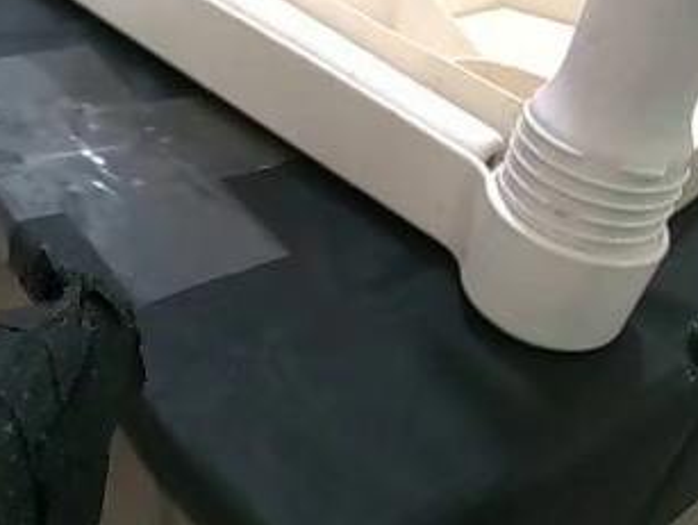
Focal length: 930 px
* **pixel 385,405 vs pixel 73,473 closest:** pixel 73,473
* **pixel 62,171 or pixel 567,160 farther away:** pixel 62,171
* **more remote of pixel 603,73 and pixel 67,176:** pixel 67,176
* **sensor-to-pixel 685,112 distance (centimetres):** 24.6
